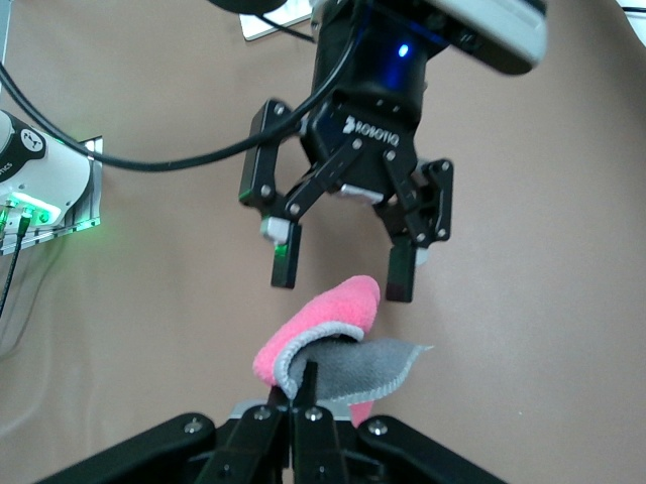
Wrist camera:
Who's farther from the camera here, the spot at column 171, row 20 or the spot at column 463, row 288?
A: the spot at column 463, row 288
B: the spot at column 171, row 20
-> B: the spot at column 171, row 20
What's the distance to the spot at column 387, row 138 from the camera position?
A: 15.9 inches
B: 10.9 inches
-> B: 10.9 inches
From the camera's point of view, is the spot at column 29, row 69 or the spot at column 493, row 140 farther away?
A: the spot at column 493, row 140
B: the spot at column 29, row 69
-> B: the spot at column 29, row 69
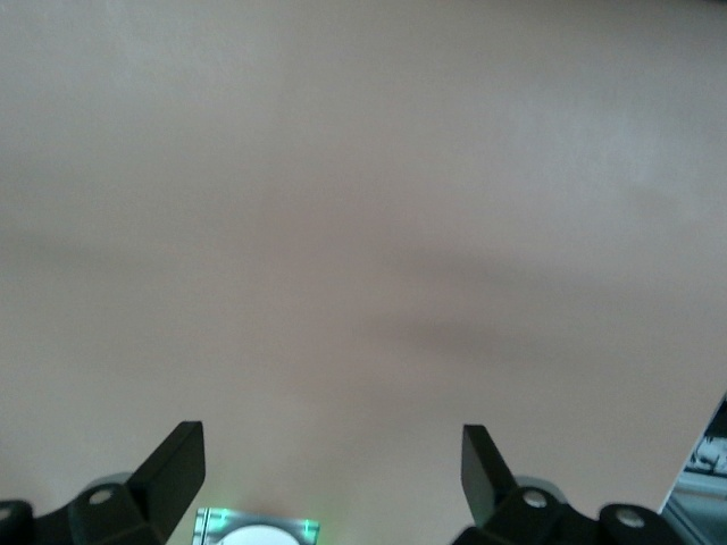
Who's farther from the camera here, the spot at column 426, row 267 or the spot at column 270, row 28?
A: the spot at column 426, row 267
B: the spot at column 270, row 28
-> A: the spot at column 426, row 267
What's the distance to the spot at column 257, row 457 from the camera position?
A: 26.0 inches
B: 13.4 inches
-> A: 26.0 inches
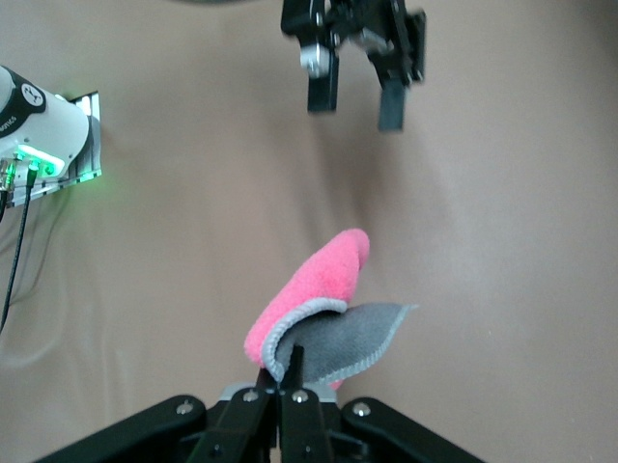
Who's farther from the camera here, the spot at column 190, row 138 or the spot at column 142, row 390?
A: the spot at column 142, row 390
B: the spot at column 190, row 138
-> B: the spot at column 190, row 138
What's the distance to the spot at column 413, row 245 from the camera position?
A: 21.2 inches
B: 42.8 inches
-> A: 21.2 inches
